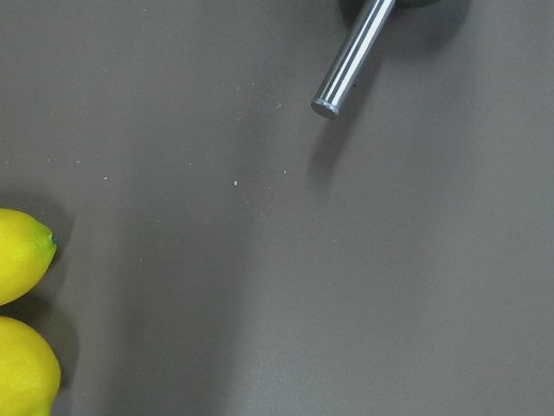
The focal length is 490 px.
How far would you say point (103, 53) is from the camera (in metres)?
0.376

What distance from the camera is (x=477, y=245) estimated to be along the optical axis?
0.357m

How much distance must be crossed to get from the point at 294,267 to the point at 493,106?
18.8 cm

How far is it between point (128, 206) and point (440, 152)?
235mm

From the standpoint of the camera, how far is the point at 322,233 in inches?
14.28

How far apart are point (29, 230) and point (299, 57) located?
22.8cm

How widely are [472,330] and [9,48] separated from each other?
407 millimetres

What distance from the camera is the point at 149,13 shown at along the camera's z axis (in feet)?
1.231

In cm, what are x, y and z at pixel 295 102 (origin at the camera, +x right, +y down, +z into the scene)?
(1.4, -7.9, 36.7)

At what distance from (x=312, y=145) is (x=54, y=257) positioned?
210 mm

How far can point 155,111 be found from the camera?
0.372m

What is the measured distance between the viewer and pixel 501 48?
36.0 cm

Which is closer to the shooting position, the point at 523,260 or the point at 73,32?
the point at 523,260

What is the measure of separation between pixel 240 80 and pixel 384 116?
0.111 m

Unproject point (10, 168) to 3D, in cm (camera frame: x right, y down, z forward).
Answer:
(-20.3, -3.1, 37.7)

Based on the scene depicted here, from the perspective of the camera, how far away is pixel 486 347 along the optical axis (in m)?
0.354

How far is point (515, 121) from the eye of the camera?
1.173 ft

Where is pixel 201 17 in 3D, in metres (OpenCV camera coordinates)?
(-0.058, -0.145, 0.373)

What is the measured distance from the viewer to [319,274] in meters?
0.362

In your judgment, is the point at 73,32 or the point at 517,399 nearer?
the point at 517,399
